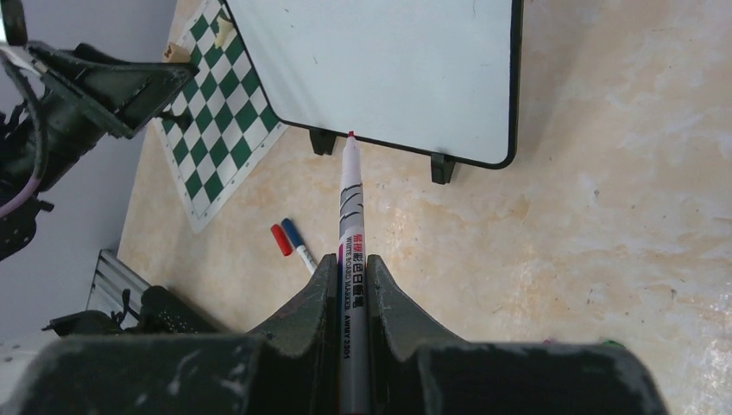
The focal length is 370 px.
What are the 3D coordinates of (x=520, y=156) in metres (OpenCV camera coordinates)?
(0.133, -0.046, 0.321)

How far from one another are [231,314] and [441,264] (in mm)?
312

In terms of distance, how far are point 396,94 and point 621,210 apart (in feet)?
0.648

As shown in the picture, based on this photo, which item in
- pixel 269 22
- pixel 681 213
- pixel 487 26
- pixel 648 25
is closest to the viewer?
pixel 487 26

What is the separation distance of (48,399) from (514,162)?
0.336m

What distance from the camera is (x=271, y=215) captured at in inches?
18.99

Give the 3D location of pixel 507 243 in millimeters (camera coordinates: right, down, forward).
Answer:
(121, 29, 321)

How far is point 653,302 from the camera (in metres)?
0.261

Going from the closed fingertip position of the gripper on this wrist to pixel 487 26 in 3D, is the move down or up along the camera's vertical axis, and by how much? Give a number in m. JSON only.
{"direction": "up", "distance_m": 0.138}

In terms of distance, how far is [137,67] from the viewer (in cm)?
35.1

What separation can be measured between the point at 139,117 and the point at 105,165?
0.432 m

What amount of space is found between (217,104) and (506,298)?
48.9cm

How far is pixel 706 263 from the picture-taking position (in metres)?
0.249

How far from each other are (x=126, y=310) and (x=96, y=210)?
0.255m

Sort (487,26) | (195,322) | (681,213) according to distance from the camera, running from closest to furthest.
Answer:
(487,26), (681,213), (195,322)

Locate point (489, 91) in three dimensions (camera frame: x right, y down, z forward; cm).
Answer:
(8.8, -8.5, 26.6)

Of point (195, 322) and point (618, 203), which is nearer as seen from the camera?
point (618, 203)

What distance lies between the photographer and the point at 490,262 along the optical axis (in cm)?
32.6

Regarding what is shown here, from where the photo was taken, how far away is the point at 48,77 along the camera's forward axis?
1.083ft

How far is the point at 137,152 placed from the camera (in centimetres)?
73.1

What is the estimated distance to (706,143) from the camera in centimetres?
25.5

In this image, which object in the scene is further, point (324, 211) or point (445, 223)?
point (324, 211)

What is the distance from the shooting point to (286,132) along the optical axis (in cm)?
48.2

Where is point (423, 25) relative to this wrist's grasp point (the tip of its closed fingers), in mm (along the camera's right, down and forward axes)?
(44, -151, 114)

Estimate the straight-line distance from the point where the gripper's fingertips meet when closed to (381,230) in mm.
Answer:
242

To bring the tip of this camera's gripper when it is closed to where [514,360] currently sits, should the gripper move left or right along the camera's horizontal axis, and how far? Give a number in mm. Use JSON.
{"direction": "right", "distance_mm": 17}

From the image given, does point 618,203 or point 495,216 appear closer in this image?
point 618,203
